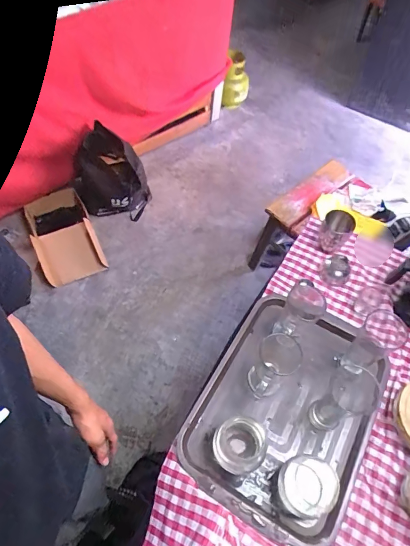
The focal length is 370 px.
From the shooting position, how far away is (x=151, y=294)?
5.283 ft

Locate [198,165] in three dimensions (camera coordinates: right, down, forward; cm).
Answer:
(-3.4, -57.3, 199.0)

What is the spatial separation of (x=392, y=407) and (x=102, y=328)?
43.84 inches

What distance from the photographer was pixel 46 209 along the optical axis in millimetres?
1652

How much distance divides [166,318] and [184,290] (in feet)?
0.503

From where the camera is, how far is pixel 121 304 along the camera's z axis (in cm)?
157.6

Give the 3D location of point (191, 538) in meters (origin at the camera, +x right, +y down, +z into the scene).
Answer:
(-0.021, 0.418, 0.586)

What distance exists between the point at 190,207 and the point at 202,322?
0.631 meters

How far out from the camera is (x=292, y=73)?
2287 millimetres

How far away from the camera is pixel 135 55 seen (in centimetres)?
146.6

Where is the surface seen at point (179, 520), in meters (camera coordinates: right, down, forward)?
(-0.042, 0.408, 0.612)

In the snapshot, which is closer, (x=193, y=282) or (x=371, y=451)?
(x=371, y=451)

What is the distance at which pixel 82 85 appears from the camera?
1.647m

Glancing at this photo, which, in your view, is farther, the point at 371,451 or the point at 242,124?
the point at 242,124

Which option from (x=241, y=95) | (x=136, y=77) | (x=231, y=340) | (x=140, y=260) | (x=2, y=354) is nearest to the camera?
(x=2, y=354)

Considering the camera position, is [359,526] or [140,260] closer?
[359,526]

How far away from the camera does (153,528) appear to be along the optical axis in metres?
0.632

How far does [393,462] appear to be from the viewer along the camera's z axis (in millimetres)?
669

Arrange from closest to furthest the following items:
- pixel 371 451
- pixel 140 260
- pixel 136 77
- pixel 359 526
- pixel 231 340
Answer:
pixel 359 526 < pixel 371 451 < pixel 231 340 < pixel 136 77 < pixel 140 260

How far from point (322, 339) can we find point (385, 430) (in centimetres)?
20.4

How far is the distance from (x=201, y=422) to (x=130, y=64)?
4.574ft

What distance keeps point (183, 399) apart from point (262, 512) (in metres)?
0.762

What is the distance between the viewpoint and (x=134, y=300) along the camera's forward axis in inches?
62.81
